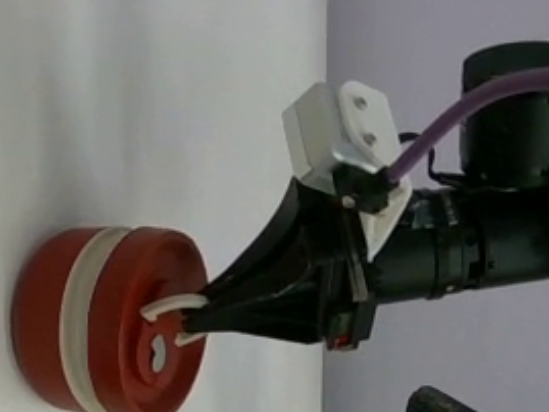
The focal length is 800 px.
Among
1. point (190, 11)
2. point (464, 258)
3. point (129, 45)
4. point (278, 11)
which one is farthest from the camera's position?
point (278, 11)

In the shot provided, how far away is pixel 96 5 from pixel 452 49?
1.686 feet

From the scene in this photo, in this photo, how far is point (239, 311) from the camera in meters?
0.45

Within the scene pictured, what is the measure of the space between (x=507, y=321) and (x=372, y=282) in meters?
0.58

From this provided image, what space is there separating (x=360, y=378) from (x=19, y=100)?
65.4 cm

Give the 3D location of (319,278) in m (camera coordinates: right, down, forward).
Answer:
(0.022, 0.038, 0.415)

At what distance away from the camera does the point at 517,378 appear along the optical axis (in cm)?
92.4

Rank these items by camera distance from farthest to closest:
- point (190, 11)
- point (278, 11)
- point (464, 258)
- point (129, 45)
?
point (278, 11) → point (190, 11) → point (129, 45) → point (464, 258)

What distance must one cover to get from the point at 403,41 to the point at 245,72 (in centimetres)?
28.0

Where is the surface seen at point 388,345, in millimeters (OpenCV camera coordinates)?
(136, 169, 975)

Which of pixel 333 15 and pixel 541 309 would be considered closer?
pixel 541 309

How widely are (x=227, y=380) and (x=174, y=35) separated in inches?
11.86

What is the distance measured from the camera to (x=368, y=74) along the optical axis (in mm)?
971

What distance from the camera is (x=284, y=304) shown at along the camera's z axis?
0.45 metres

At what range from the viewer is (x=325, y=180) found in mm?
354

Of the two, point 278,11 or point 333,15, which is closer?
point 278,11

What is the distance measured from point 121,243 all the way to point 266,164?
0.36 metres

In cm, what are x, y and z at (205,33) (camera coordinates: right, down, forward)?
(-5.8, -13.9, 66.7)

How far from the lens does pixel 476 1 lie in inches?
36.49

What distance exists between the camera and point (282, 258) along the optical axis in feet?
1.37

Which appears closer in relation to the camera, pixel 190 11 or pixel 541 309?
pixel 190 11

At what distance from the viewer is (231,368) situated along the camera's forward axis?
0.72 metres

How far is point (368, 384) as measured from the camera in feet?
3.24
